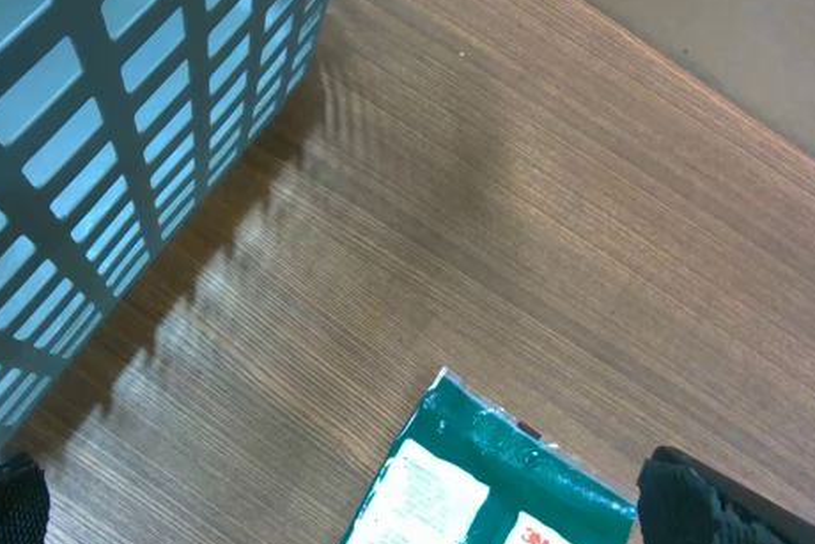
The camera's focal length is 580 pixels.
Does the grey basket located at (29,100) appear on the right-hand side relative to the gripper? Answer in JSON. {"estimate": false}
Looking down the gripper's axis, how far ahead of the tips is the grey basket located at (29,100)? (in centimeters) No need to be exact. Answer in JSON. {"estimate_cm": 6}
